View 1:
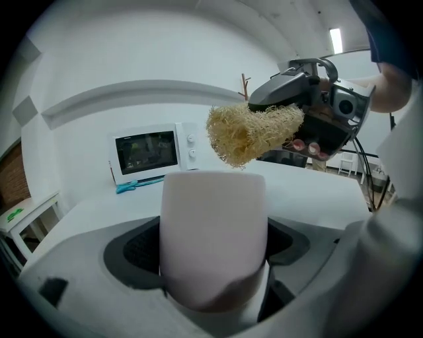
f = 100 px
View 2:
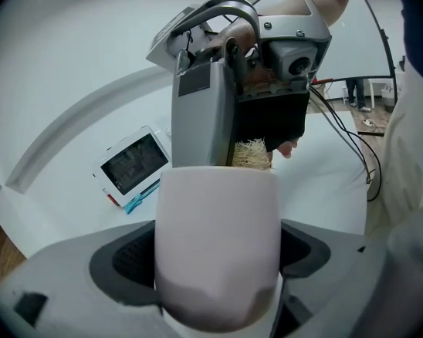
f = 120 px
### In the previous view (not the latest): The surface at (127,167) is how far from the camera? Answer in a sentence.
I'd estimate 36.1 cm.

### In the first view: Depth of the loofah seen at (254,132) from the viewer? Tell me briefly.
About 6.4 cm.

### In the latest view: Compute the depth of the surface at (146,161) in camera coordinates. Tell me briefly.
About 48.4 cm.

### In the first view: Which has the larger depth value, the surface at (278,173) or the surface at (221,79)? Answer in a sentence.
It's the surface at (221,79).

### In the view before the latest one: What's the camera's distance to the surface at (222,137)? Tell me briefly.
Maybe 8.6 cm.

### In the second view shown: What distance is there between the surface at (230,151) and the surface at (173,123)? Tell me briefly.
Looks like 3.3 cm.

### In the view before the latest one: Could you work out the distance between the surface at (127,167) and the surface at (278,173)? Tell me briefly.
roughly 64.5 cm

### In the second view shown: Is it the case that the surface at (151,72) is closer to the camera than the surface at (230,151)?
No.

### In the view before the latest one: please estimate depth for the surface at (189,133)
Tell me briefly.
45.8 cm, roughly.

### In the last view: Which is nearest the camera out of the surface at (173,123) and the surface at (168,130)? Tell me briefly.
the surface at (173,123)

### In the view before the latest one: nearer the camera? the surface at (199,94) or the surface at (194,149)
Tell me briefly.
The surface at (194,149), by the look of it.

